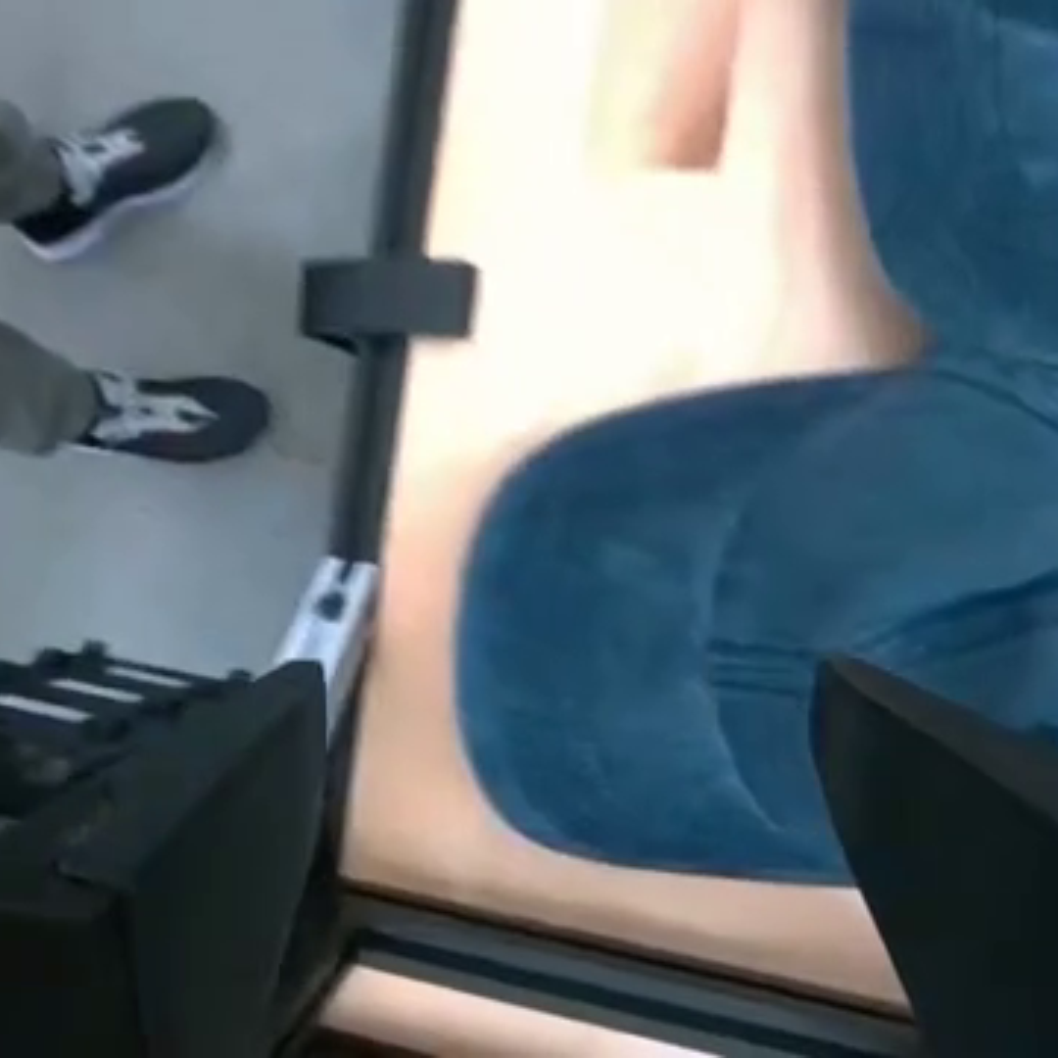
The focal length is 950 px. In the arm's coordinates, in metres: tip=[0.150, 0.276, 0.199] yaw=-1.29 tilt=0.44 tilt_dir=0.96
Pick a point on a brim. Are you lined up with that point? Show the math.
Brim: at (739, 539)
Going straight down, the gripper lands at: (674, 589)
Error right in the image ≈ 0.017 m
Error up in the image ≈ 0.014 m
Image right, in the arm's axes = (cos(yaw), sin(yaw)) = (cos(-1.29), sin(-1.29)) = (0.277, -0.961)
Image up, in the arm's axes = (-sin(yaw), cos(yaw)) = (0.961, 0.277)
Move = error right * image right + error up * image up = 0.017 * (0.277, -0.961) + 0.014 * (0.961, 0.277) = (0.018, -0.012) m
Goal = tip + move = (0.150, 0.276) + (0.018, -0.012) = (0.168, 0.264) m
Length of the move = sqrt(0.018^2 + (-0.012)^2) = 0.022 m
Lined up (within 0.02 m)? 0.022 >= 0.02, so no
